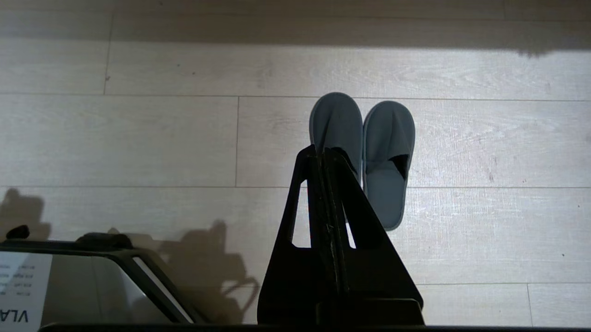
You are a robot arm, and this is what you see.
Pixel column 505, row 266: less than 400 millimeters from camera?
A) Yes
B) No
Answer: B)
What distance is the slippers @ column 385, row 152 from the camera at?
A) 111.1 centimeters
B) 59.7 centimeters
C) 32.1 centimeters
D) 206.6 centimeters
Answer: B)
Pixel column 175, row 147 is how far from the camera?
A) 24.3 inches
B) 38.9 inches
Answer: A)
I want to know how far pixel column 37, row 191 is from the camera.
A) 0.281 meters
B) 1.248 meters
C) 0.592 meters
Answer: C)
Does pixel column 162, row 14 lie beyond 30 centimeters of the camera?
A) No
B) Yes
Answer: B)
